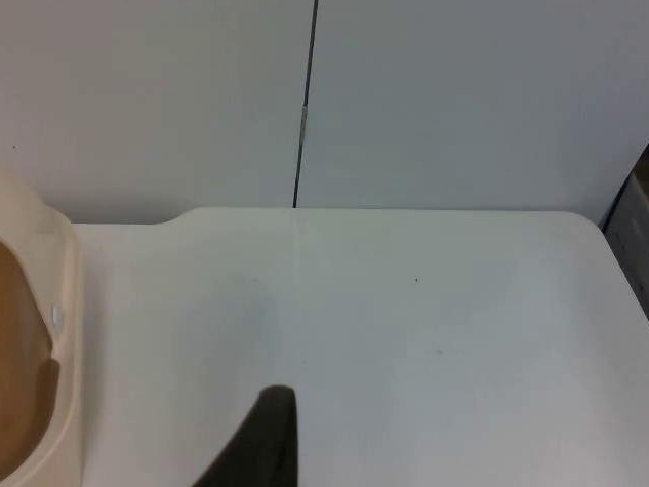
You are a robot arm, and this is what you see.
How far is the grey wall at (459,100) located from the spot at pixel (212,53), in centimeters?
~24.9 centimeters

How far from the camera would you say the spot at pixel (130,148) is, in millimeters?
It's 649 millimeters away.

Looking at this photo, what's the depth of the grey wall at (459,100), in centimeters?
The depth is 64.2 centimeters.

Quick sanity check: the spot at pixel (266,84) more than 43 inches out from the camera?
no

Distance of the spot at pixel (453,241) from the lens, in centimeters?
Approximately 73.4 centimeters.

